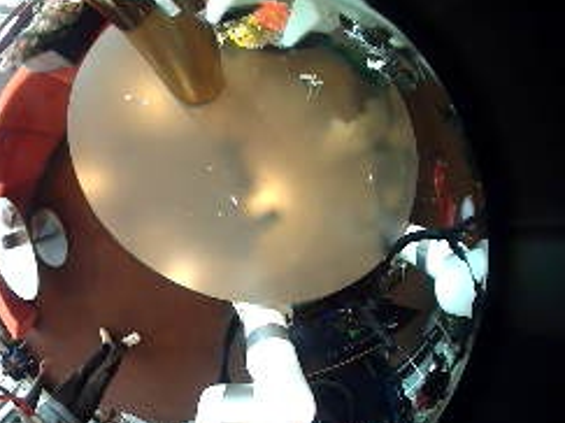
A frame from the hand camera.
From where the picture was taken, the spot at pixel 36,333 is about 23.4 cm away.
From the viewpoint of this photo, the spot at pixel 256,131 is 31.8 cm away.
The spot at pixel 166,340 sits 98.0 cm from the camera.
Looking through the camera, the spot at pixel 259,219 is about 33.0 cm away.
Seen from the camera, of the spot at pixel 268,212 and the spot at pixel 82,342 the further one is the spot at pixel 82,342.
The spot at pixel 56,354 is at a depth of 38.6 cm.
